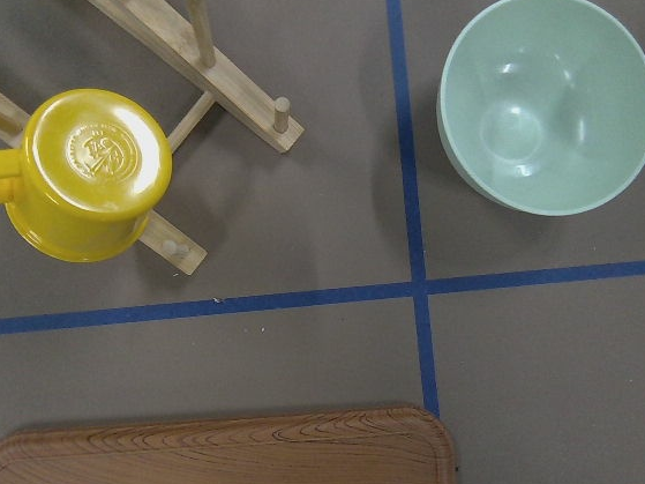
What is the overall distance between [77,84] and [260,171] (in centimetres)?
13.1

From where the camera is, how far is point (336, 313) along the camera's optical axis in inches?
14.03

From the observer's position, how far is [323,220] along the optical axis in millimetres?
359

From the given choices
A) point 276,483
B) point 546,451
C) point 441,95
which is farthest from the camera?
point 546,451

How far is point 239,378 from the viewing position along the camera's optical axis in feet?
1.139

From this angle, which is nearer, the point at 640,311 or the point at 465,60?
the point at 465,60

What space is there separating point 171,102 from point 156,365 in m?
0.173

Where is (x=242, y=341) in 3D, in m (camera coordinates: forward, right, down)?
(0.349, -0.052, 0.065)

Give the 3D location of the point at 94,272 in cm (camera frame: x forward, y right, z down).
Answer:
(34.3, -14.8, 1.9)

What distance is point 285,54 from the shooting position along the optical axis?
1.190 ft

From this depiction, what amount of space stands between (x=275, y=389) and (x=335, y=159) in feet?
0.517

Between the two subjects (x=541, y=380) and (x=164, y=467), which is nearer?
(x=164, y=467)

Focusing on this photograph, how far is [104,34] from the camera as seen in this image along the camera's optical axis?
13.85 inches

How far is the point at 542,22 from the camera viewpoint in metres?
0.335

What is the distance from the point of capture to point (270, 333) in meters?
0.351

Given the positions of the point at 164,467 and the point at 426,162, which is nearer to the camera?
the point at 164,467

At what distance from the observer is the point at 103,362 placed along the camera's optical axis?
0.339 meters

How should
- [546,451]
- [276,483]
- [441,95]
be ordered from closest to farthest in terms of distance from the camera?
[441,95], [276,483], [546,451]

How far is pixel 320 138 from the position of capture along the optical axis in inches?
14.25

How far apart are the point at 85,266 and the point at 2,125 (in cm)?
9.6

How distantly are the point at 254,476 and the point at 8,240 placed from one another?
217 mm

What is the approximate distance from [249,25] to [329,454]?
28.6cm

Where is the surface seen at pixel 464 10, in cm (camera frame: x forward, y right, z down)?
(37.7, 9.8, -16.0)
